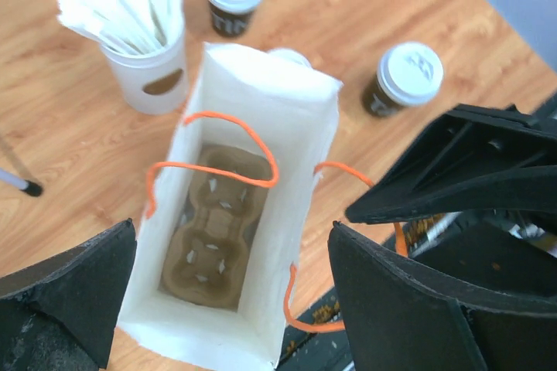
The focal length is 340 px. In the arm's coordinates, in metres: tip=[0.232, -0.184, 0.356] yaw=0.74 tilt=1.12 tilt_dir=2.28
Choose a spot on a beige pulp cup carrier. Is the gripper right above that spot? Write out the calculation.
Beige pulp cup carrier: at (214, 224)
Going straight down, the gripper lands at: (215, 254)
Gap right in the image ≈ -0.004 m
Gap up in the image ≈ 0.039 m
Image right, in the arm's axes = (cos(yaw), sin(yaw)) = (cos(0.74), sin(0.74)) = (0.738, 0.674)
Image up, in the arm's axes = (-sin(yaw), cos(yaw)) = (-0.674, 0.738)
Move = gap right * image right + gap up * image up = -0.004 * (0.738, 0.674) + 0.039 * (-0.674, 0.738) = (-0.029, 0.026) m
Goal = tip + move = (0.232, -0.184) + (-0.029, 0.026) = (0.203, -0.158) m
Distance to move = sqrt((-0.029)^2 + 0.026^2) = 0.039 m
Lined up (within 0.02 m)? 0.039 >= 0.02, so no
